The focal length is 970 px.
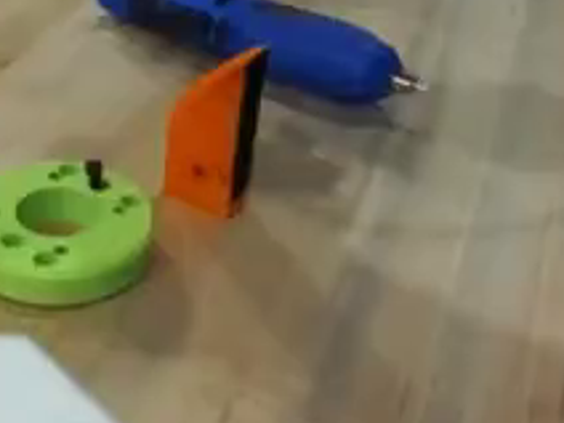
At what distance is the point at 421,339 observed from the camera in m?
0.426

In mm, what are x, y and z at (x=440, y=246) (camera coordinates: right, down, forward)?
(77, 17, 484)

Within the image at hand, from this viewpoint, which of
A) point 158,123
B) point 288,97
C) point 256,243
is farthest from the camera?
point 288,97

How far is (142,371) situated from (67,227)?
9.6cm

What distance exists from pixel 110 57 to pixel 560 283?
30.1cm

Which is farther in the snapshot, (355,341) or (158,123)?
(158,123)

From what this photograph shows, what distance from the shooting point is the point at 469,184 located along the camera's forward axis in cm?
53.4

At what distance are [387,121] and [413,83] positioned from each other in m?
0.026

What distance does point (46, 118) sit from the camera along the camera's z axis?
532 millimetres

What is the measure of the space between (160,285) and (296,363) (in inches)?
2.83

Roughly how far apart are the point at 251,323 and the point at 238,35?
22.5cm

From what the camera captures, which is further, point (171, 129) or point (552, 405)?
point (171, 129)

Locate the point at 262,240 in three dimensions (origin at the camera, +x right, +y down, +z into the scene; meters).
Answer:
(-0.010, 0.014, 0.467)

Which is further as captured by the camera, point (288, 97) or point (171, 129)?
point (288, 97)

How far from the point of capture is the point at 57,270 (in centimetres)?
39.9

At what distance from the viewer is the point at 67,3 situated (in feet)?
2.148

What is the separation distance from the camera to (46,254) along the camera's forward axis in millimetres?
407

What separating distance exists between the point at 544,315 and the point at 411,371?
0.081 meters

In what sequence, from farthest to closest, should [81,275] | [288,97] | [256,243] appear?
[288,97] > [256,243] > [81,275]

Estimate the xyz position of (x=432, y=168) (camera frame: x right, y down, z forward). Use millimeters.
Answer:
(82, -23, 541)

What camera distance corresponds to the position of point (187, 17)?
59.8 cm

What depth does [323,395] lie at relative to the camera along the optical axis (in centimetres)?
38.9

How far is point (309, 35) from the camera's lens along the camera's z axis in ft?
1.865
